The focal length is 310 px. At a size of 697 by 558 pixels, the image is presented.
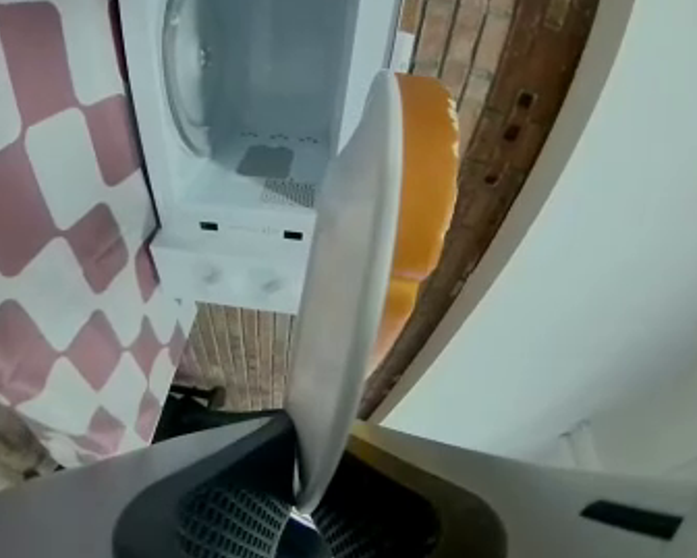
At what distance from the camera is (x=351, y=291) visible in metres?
0.076

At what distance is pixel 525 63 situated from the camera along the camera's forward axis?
52.2 centimetres

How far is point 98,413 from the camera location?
268mm

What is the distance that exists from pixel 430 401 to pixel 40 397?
1.357 m

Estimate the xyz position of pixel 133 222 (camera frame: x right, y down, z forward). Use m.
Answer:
(-0.243, -0.063, 0.301)

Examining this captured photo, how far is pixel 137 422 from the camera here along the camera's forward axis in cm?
35.0

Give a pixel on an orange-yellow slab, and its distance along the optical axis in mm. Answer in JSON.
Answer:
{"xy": [424, 193], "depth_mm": 81}

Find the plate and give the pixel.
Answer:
(335,289)

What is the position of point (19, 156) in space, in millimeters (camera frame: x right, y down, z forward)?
(-223, -83, 135)

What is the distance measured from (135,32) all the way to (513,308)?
0.974 meters

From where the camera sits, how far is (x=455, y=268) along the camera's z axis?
36.69 inches

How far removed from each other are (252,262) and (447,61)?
1.752ft

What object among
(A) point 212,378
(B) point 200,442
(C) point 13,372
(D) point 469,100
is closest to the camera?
(B) point 200,442

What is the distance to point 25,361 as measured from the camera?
6.43 inches

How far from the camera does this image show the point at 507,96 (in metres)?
0.574

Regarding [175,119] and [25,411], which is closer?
[25,411]

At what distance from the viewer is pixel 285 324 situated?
3.745 feet

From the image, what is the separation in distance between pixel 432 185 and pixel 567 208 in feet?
2.315

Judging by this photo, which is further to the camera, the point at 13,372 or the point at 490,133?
the point at 490,133
